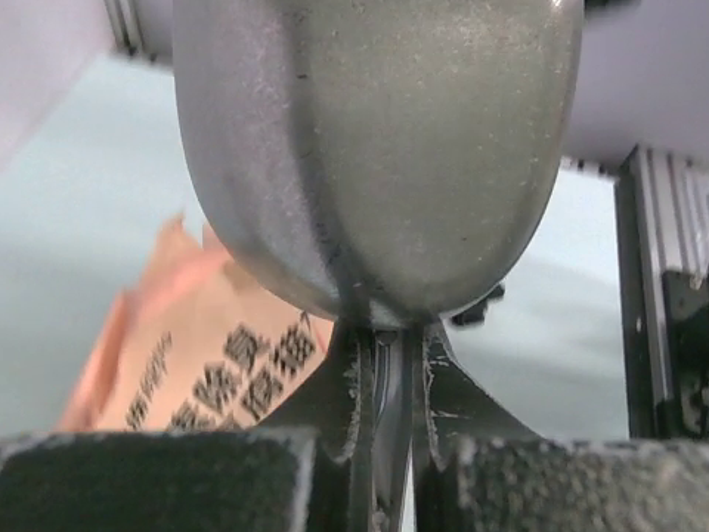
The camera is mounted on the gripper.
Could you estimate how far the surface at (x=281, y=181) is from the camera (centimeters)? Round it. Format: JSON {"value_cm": 9}
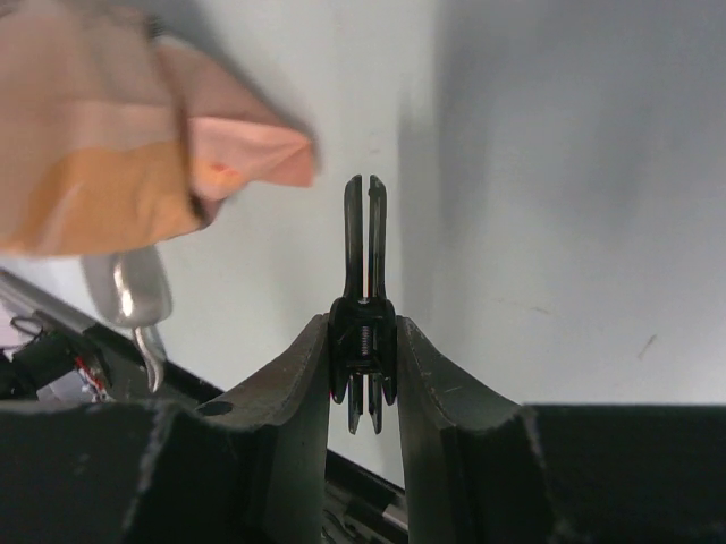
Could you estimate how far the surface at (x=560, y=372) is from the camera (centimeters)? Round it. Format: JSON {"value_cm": 20}
